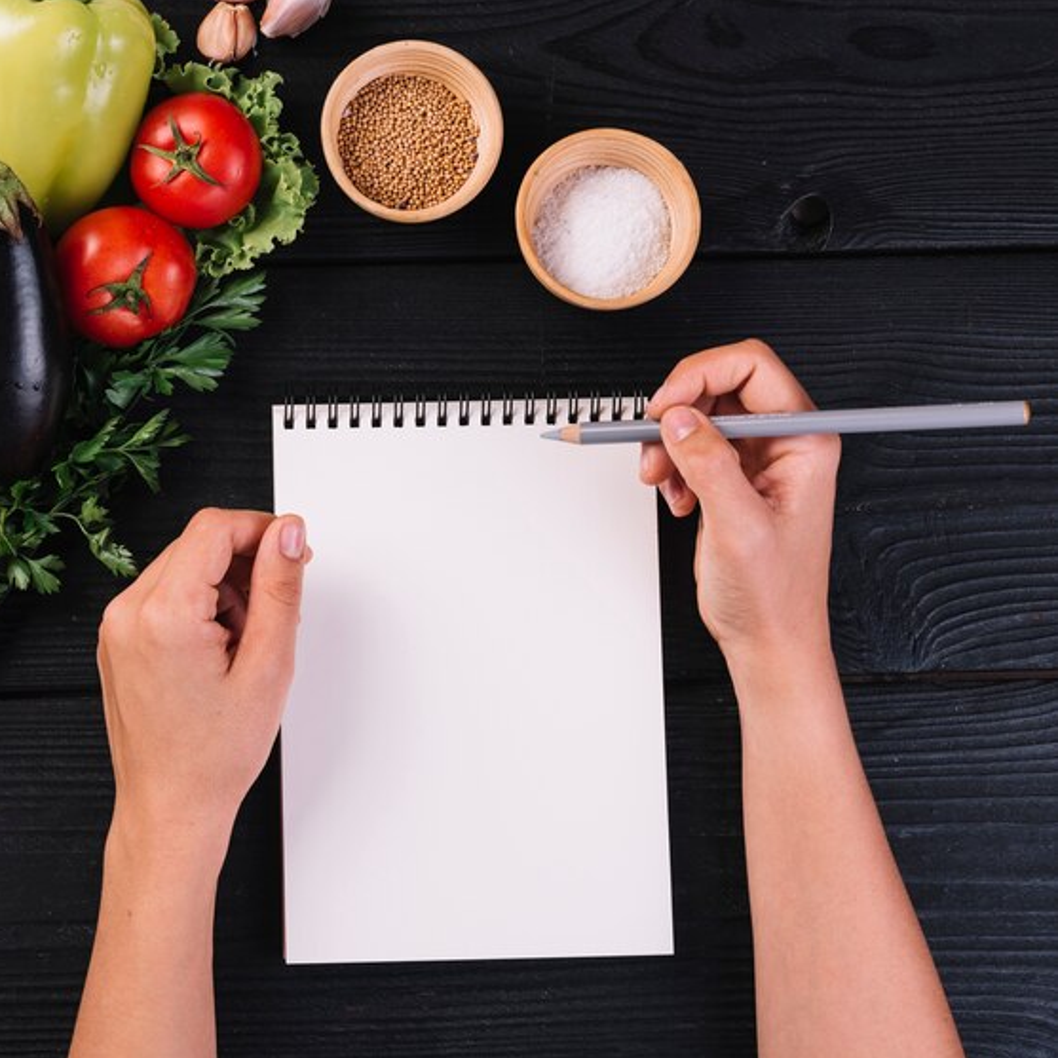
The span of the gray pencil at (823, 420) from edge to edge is 0.7 centimetres.
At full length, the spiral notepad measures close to 21.5 centimetres.
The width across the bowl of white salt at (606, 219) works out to 6.9 centimetres.
